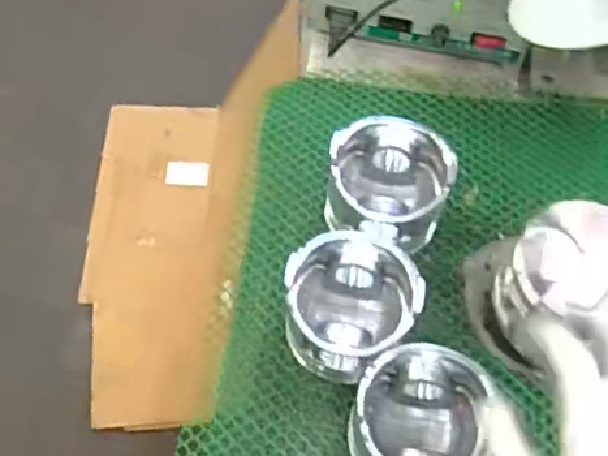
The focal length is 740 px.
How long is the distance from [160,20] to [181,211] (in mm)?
956

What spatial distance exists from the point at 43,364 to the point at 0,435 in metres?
0.166

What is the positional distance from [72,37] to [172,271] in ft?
3.190

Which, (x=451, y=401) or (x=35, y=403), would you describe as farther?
(x=35, y=403)

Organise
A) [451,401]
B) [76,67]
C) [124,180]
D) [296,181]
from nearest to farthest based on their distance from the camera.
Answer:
[451,401] < [296,181] < [124,180] < [76,67]

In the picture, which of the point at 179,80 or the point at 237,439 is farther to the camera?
the point at 179,80

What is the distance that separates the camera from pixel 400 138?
0.582 meters

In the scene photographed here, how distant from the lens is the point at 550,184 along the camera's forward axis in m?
0.644

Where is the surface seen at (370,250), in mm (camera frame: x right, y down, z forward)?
(47, 16, 528)

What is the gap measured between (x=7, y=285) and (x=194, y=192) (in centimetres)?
44.7

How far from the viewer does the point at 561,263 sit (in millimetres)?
493

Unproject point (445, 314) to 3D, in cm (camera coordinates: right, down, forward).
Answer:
(10.9, 6.7, 57.6)

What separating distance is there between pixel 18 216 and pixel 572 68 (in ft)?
3.910

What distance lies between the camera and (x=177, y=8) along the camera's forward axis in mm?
2254

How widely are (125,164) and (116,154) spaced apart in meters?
0.029

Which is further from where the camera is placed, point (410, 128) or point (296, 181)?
point (296, 181)

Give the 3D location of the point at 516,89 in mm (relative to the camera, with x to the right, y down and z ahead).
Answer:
(198, -129, 698)

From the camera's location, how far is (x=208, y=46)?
2.311 m

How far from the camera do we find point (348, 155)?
602 mm

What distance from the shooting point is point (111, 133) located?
1550mm

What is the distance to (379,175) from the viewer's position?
601 millimetres

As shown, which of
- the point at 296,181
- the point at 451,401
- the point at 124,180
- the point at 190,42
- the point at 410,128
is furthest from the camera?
the point at 190,42

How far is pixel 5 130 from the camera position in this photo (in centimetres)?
185.5
